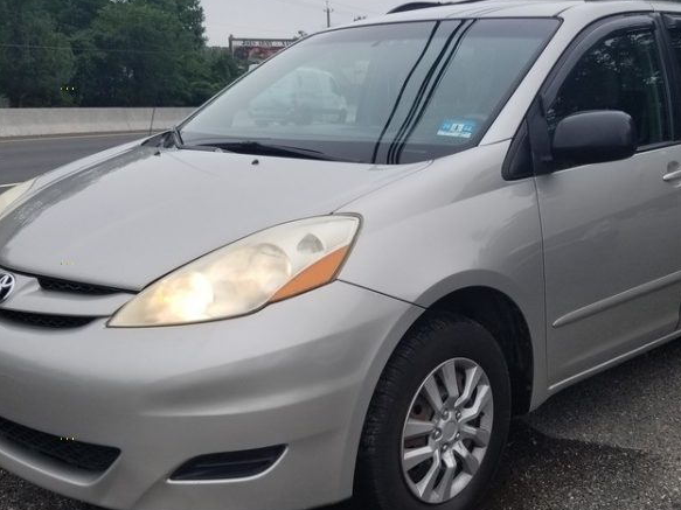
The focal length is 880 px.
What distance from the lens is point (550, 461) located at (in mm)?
3258

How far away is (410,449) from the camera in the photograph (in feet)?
8.51

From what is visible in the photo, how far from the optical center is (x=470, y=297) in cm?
278

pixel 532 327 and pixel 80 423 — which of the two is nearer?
pixel 80 423

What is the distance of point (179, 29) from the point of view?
5963 cm

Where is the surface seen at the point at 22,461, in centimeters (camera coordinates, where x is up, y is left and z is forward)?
(-58, 89, 251)

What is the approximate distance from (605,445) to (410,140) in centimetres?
144

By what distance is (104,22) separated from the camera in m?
55.1

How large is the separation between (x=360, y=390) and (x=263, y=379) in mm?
286

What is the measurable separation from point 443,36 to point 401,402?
168 centimetres

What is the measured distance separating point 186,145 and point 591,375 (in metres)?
1.82

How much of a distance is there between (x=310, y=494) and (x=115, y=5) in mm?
58213

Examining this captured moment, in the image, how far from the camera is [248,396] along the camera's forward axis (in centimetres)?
225

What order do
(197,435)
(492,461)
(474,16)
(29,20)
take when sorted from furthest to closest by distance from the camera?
(29,20), (474,16), (492,461), (197,435)

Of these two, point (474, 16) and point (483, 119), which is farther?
point (474, 16)

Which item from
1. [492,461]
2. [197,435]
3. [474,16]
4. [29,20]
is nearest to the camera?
[197,435]

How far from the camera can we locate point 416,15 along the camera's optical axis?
383 cm

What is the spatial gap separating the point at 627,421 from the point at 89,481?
7.36 feet

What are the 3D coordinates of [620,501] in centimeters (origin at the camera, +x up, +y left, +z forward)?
(-84, -96, 294)

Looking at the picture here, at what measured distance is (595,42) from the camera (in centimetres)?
338

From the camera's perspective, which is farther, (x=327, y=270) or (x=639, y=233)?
(x=639, y=233)

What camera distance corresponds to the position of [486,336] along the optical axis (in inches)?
108

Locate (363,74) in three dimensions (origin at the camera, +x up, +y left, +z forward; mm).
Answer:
(726, -96, 3556)
